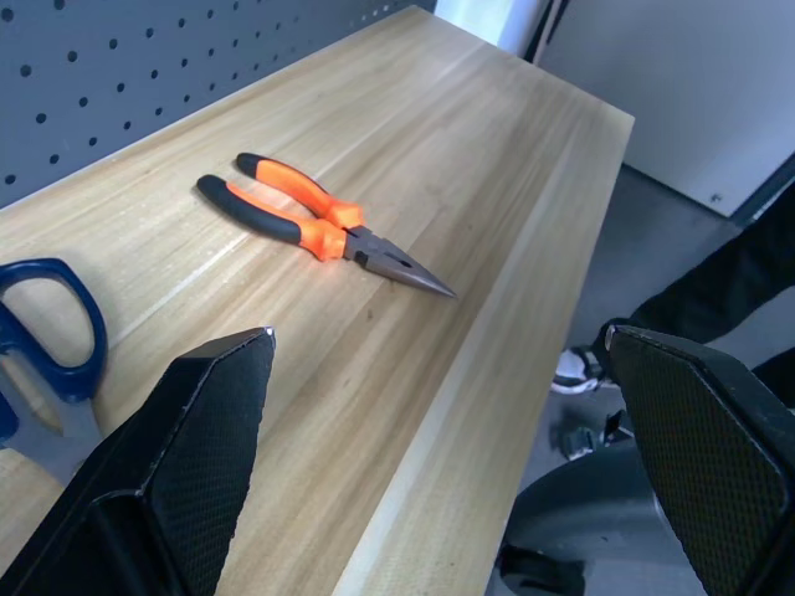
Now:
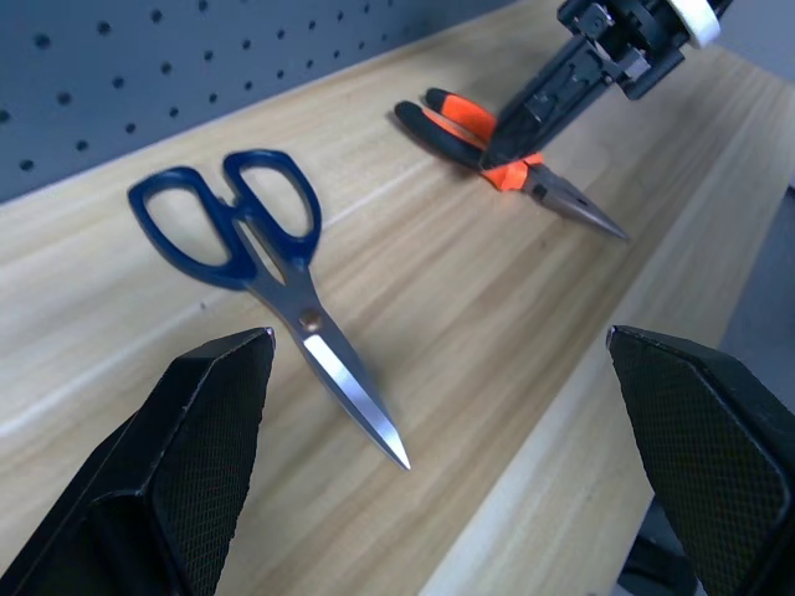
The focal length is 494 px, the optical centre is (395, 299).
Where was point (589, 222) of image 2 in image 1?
[415, 284]
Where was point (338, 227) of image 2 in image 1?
[132, 340]
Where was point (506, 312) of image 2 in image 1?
[329, 404]
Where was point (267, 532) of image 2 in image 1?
out of view
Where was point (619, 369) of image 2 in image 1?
on the gripper
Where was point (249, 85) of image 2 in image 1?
[11, 178]
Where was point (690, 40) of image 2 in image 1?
moved
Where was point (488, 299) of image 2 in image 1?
[309, 394]
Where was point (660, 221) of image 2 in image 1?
[489, 266]
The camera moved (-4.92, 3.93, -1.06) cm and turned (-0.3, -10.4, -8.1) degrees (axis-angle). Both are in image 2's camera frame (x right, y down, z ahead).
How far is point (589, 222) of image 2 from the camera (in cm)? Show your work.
In image 1: (415, 284)
Lens distortion: small
Without the rotation = (415, 284) rotated by (0.3, 10.4, 8.1) degrees = (508, 291)
Shift in x = 508 - 589 = -81 px
Pixels from centre = 508 - 395 = 113 px
Depth = (focal length * move right - pixels from centre * move ahead) / shift = (494 * (-4.92) - 113 * (-1.06)) / (-81) = (-2430.48 - (-119.78)) / (-81) = -2310.7 / (-81) = 28.5 cm
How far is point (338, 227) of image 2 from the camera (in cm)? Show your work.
In image 1: (132, 340)
Lens distortion: small
Without the rotation = (132, 340) rotated by (0.3, 10.4, 8.1) degrees = (235, 306)
Shift in x = 235 - 338 = -103 px
Pixels from centre = 235 - 395 = -160 px
Depth = (focal length * move right - pixels from centre * move ahead) / shift = (494 * (-4.92) - (-160) * (-1.06)) / (-103) = (-2430.48 - 169.6) / (-103) = -2600.08 / (-103) = 25.2 cm
